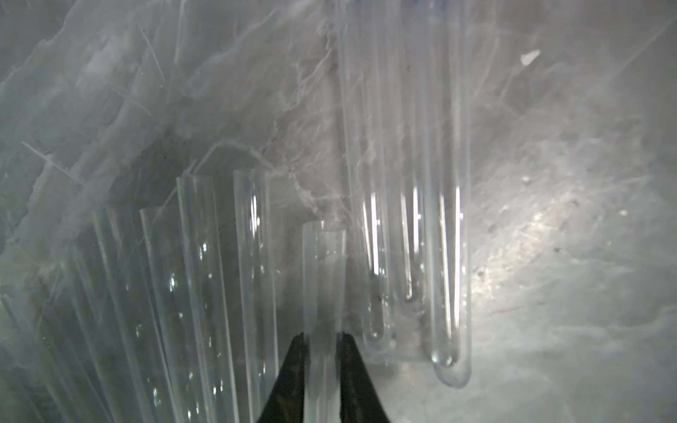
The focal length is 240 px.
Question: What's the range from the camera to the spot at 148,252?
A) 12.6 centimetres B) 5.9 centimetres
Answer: A) 12.6 centimetres

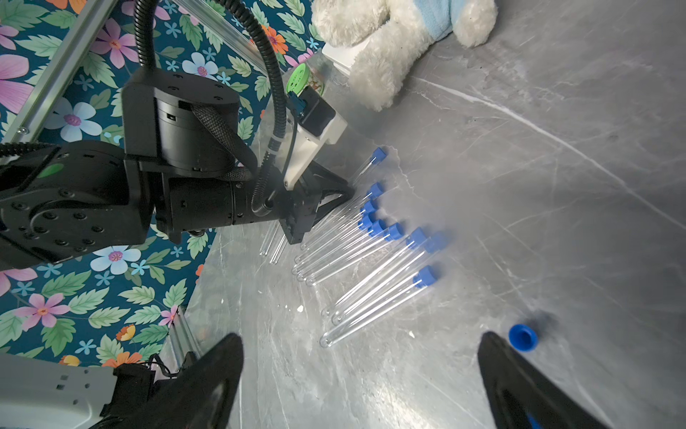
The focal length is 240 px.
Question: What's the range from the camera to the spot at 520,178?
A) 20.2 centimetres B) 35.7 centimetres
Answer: A) 20.2 centimetres

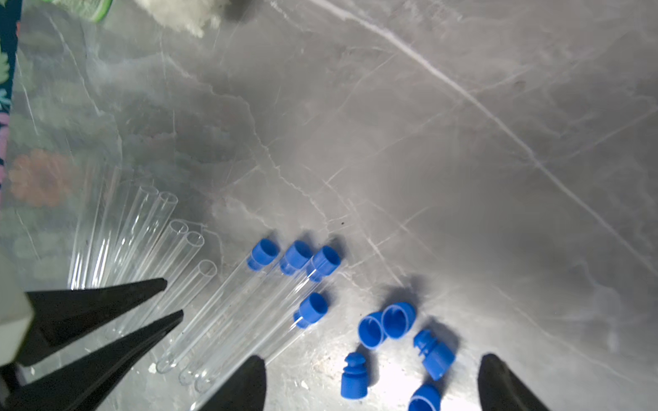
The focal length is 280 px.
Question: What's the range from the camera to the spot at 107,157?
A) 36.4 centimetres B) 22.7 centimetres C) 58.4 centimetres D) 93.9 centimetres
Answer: A) 36.4 centimetres

